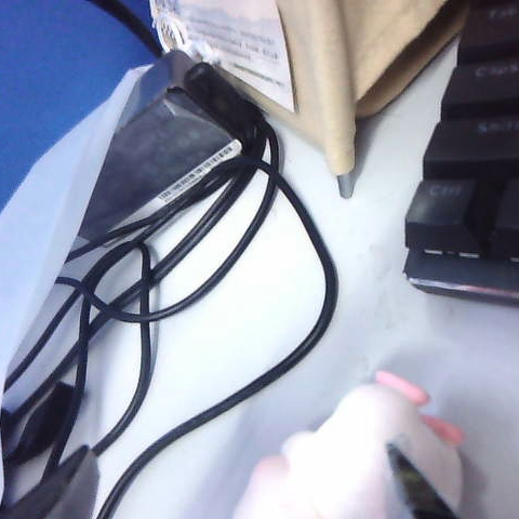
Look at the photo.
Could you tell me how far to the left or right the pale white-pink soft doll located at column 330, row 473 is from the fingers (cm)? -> Approximately 1.9 cm right.
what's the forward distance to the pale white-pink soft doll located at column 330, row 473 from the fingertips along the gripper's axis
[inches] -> That'd be 0.4 in.
